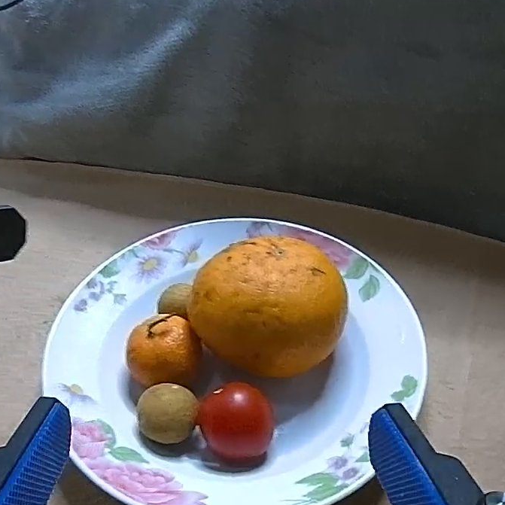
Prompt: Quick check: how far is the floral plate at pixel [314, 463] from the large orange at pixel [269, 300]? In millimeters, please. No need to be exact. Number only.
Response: 69

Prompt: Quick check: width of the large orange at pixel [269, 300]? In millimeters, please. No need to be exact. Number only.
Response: 69

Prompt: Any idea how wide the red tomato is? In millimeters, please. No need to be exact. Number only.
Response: 30

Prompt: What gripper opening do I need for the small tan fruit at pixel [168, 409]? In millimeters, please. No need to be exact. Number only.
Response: 25

